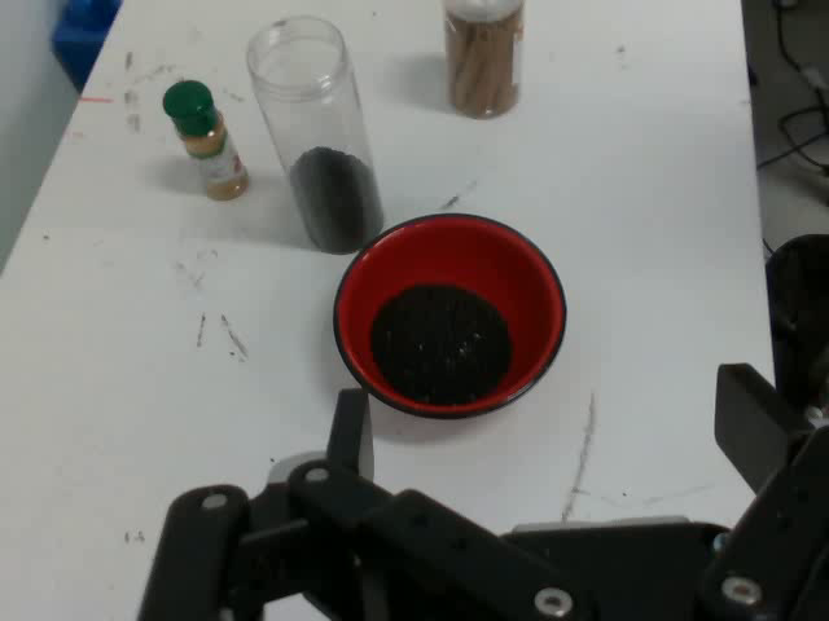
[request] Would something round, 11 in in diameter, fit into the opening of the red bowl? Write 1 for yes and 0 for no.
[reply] 0
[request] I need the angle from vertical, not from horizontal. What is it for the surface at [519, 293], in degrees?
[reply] 25
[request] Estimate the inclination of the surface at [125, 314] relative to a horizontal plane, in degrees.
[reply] 0
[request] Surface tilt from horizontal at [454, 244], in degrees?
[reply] 69
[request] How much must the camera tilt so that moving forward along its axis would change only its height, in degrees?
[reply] 29
